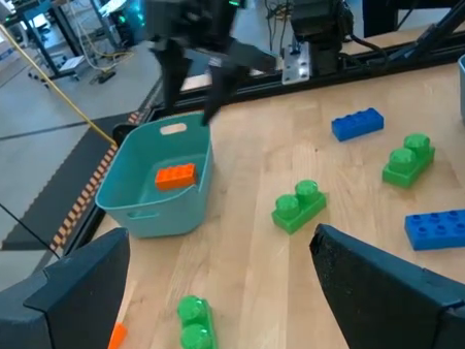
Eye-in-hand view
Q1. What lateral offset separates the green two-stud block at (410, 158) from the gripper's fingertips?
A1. Right by 0.244 meters

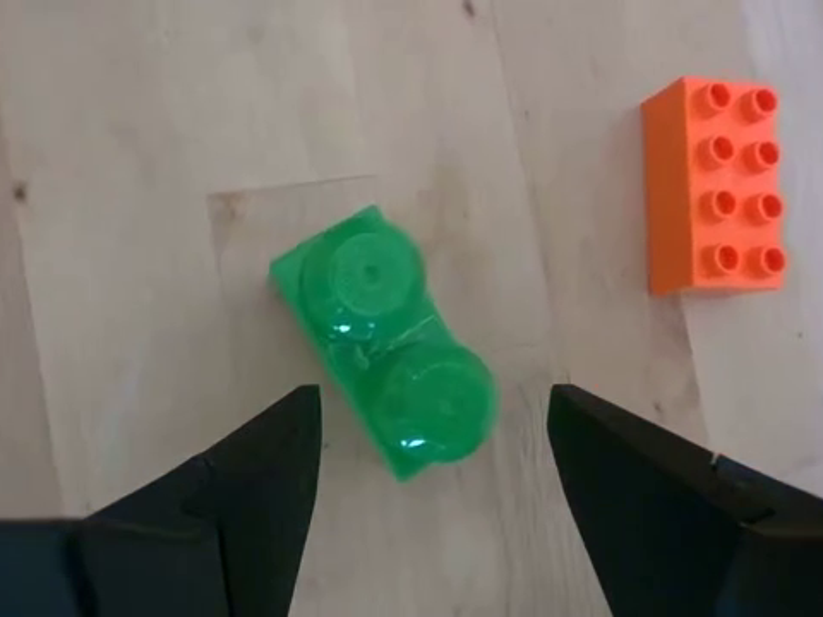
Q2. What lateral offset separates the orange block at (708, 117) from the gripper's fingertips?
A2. Right by 0.085 meters

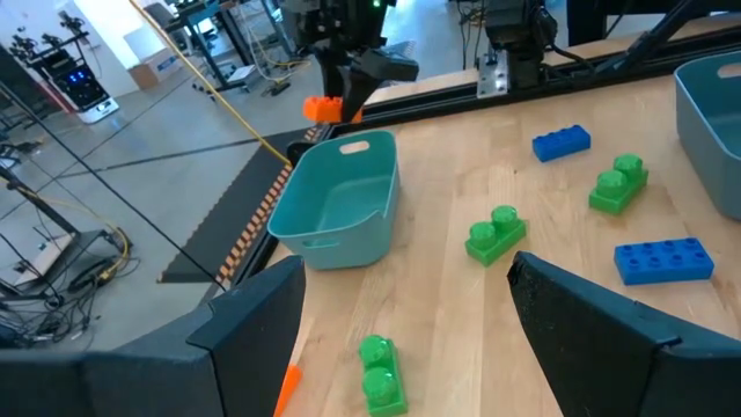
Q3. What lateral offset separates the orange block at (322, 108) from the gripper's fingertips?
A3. Left by 0.071 meters

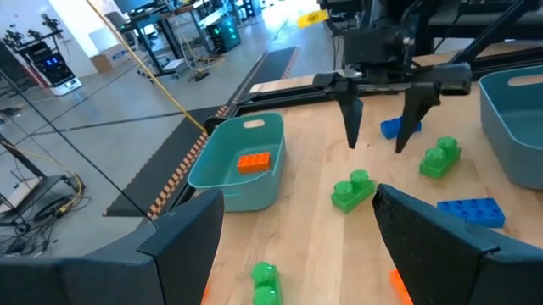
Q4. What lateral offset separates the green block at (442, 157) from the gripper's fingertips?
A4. Right by 0.235 meters

